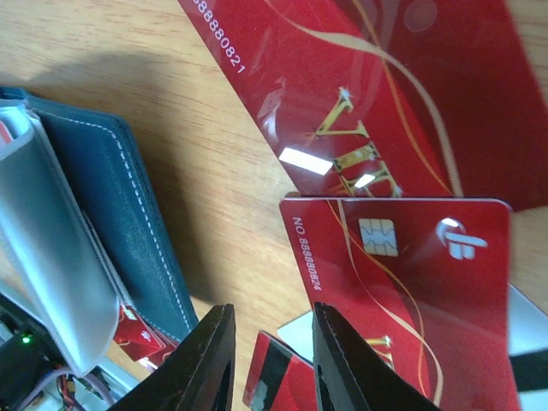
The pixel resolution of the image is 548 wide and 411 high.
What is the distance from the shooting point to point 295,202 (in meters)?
0.093

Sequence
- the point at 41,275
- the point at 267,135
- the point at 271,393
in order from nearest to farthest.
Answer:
the point at 267,135 → the point at 41,275 → the point at 271,393

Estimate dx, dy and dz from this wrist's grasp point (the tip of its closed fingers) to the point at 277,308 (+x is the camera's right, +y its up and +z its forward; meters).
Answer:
(0.002, -0.006, 0.031)

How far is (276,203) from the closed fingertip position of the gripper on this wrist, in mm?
34

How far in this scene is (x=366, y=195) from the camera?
80 mm

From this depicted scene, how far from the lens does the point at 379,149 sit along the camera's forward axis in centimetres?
7.3

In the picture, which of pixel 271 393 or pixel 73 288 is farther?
pixel 271 393

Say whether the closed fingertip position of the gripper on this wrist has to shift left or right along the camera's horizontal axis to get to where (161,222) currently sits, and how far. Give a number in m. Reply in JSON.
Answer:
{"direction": "left", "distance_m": 0.035}

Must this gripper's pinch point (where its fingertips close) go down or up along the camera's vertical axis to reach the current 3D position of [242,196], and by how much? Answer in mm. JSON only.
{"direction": "up", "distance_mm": 36}

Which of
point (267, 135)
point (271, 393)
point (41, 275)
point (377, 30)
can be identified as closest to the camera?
point (377, 30)

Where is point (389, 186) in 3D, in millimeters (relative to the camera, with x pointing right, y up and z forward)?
(27, 4, 76)

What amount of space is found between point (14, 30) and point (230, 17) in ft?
0.312

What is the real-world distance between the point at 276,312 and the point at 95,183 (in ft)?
0.259

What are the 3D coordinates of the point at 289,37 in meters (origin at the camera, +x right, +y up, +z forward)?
(0.004, 0.034, 0.069)

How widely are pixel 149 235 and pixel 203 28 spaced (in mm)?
63

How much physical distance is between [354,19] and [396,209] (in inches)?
1.63

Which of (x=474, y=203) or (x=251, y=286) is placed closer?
(x=474, y=203)

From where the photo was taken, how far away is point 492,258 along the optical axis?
0.072 metres

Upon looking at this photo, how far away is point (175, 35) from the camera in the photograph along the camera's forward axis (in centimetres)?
8.5

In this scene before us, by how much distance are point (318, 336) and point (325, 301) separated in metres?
0.025

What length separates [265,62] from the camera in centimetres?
7.5

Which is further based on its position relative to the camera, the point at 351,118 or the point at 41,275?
the point at 41,275

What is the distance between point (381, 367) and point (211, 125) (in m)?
0.072

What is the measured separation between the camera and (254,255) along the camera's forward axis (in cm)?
11.6

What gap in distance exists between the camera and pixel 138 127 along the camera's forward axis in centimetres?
11.2

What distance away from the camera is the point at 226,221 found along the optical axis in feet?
0.374

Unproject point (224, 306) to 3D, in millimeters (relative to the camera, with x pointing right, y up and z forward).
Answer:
(-13, -28, 91)
